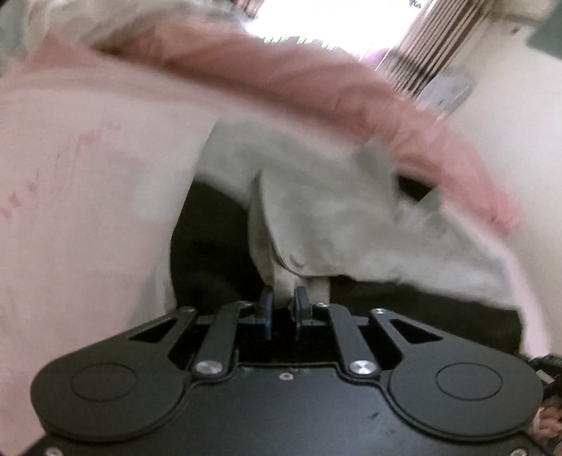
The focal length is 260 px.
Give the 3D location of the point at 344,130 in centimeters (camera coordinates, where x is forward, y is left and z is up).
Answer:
(54.5, -12.7, 21.2)

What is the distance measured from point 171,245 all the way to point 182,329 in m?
0.097

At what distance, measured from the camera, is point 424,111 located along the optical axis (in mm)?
703

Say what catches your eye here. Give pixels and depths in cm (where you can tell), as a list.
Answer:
- white wall (509, 116)
- pink bed sheet (88, 182): 15.8 cm
- grey sleeve cuff (281, 267): 15.9 cm
- rumpled pink duvet (281, 77): 43.7 cm

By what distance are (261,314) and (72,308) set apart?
0.114 m

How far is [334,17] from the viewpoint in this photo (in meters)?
2.110

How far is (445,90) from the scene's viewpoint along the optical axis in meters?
1.785

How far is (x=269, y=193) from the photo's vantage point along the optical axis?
0.207 meters

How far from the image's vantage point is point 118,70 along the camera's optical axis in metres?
0.276

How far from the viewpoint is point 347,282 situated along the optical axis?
187mm

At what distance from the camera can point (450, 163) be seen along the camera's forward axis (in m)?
0.659

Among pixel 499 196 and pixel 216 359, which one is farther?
pixel 499 196

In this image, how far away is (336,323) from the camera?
8.2cm

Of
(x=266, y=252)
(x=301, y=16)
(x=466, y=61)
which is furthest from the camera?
(x=301, y=16)

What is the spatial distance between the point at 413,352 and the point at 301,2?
3.145 metres

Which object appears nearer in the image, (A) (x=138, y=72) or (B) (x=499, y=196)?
(A) (x=138, y=72)

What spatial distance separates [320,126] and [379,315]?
1.537ft

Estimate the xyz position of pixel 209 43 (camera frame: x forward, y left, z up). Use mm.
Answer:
(362, 138, 323)
